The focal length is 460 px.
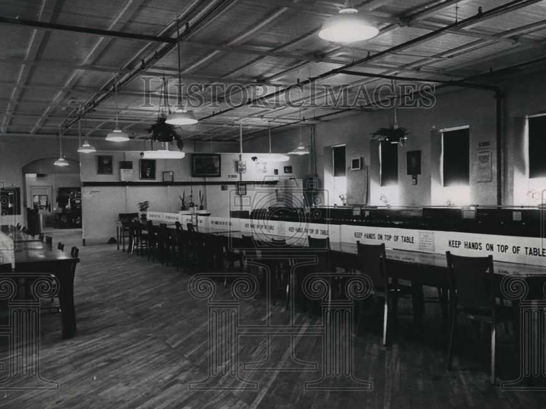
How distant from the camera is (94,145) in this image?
53.2 ft

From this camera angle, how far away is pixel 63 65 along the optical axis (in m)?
7.74

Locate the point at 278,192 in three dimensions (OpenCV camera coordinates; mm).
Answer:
(179, -429, 16249)

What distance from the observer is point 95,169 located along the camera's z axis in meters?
13.8

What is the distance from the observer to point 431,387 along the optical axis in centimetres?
337

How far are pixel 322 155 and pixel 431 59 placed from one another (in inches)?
264

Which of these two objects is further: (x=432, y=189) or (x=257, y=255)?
(x=432, y=189)

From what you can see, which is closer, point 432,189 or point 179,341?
point 179,341

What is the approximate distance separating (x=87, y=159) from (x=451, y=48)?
34.5 ft

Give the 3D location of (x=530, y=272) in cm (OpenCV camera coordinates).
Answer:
(202, 53, 361)

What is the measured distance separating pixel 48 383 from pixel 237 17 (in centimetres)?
455

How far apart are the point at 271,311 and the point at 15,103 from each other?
8712mm

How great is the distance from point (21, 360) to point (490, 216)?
698 cm

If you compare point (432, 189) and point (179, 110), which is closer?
point (179, 110)

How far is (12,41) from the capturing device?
657 centimetres

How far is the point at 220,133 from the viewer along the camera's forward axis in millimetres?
17079

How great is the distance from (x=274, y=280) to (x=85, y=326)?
2335 millimetres

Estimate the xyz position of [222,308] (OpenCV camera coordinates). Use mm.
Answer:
(-629, 1295, 5811)

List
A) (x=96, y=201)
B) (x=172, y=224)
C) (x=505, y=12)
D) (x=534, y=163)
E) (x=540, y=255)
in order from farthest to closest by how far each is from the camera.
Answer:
(x=96, y=201) > (x=172, y=224) > (x=534, y=163) > (x=505, y=12) > (x=540, y=255)

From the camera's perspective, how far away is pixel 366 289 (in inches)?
183

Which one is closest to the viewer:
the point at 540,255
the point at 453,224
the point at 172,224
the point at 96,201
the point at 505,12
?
the point at 540,255

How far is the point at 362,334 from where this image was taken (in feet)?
15.2

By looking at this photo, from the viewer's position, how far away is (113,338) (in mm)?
4698
